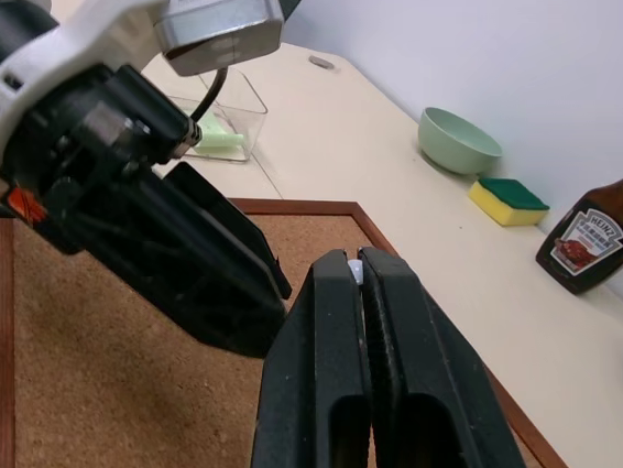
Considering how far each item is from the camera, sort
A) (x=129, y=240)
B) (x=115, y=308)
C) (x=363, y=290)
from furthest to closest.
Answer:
(x=115, y=308)
(x=129, y=240)
(x=363, y=290)

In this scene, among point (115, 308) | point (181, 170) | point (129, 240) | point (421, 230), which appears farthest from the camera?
point (421, 230)

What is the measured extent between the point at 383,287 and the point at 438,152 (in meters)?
0.567

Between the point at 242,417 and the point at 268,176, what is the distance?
253 mm

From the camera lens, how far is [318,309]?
0.070 m

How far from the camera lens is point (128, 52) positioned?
0.427 feet

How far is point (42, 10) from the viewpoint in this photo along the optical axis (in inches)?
5.48

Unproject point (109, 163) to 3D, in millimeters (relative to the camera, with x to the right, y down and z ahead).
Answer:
(-56, -20, 118)

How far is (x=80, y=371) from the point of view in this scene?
0.192 m

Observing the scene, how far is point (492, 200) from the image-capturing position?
55.5 cm

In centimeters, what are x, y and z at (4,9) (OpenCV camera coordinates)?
(-9.2, -6.8, 12.7)

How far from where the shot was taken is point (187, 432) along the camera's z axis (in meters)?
0.191

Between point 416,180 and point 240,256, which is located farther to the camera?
point 416,180

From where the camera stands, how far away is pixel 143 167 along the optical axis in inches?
4.73

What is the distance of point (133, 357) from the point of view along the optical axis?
8.15 inches

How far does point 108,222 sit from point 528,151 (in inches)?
24.52

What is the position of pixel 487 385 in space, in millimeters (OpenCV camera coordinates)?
(25, 22, 62)

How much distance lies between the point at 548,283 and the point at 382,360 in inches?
19.17

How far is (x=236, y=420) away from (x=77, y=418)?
67 mm

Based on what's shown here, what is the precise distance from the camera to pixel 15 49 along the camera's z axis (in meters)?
0.124

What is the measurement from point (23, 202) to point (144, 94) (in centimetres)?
5.0

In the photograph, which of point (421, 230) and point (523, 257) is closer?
point (421, 230)

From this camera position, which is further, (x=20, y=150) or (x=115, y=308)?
(x=115, y=308)
